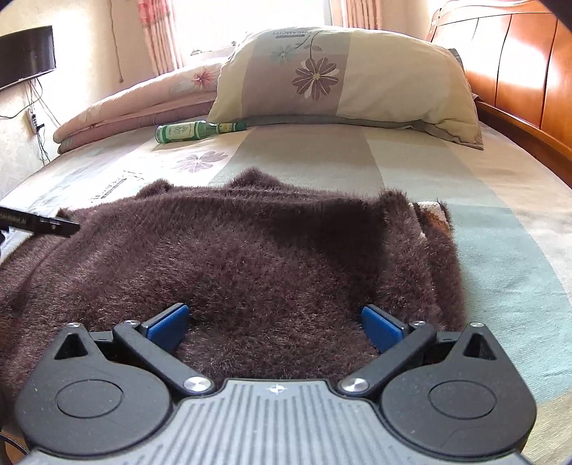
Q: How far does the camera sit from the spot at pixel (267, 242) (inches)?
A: 7.0 inches
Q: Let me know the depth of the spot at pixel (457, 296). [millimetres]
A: 145 millimetres
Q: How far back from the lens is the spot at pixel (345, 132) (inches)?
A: 19.7 inches
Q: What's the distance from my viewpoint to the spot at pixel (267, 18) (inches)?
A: 75.1 inches
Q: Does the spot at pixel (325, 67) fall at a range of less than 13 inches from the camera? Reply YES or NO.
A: NO
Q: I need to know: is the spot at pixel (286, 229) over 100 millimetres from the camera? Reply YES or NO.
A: YES
